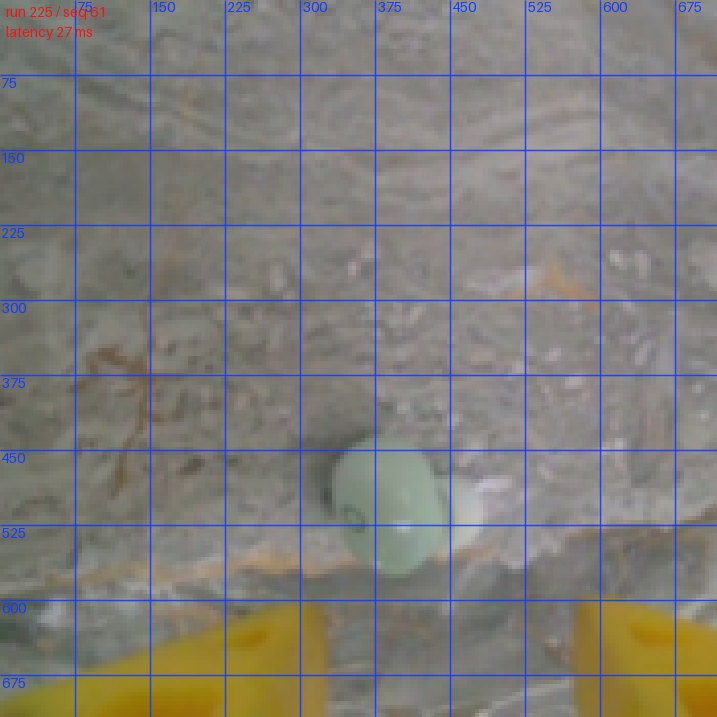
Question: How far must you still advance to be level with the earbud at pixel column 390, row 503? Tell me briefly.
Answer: About 1.9 cm, forward only.

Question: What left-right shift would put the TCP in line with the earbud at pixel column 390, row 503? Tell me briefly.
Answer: Estimate: 0.8 cm to the left.

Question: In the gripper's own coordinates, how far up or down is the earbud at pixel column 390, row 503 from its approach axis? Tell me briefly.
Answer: About 0.7 cm up.

